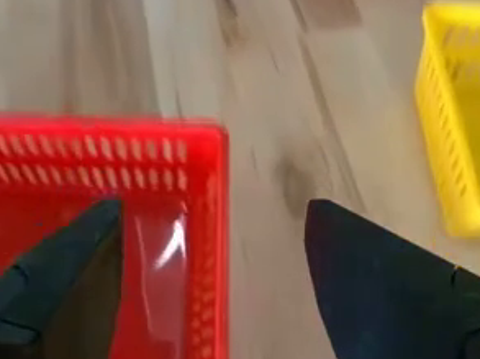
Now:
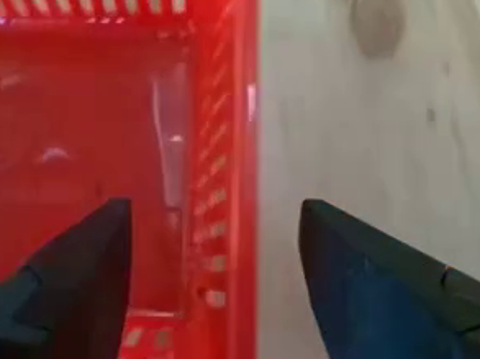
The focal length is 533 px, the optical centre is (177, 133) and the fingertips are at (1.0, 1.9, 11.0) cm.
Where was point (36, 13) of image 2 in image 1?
[96, 185]
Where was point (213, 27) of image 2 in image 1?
[202, 199]
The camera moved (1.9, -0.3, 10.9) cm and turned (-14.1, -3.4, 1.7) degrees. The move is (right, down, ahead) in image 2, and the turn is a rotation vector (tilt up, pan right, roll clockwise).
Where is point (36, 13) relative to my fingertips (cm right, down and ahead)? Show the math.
In image 1: (96, 185)
Lens distortion: small
Without the rotation = (96, 185) rotated by (14.1, 3.4, -1.7) degrees = (127, 55)
Disparity in x = 127 - 36 = 91 px
Pixels from centre = 127 - 177 = -50 px
Depth = (focal length × move right - pixels from centre × move ahead) / disparity = (533 × 1.9 - (-50) × 10.9) / 91 = (1012.7 - (-545)) / 91 = 1557.7 / 91 = 17.1 cm
Right of the camera = (x - centre x) × depth / focal length = (36 - 177) × 17.1 / 533 = -4.5 cm
Down from the camera = (y - centre y) × depth / focal length = (13 - 133) × 17.1 / 533 = -3.8 cm
Offset = (right, down, depth) - fingertips = (-4.5, -3.8, 17.1) - (1.0, 1.9, 11.0) = (-5.5, -5.7, 6.1) cm
Would the fingertips close on that exact spot? no
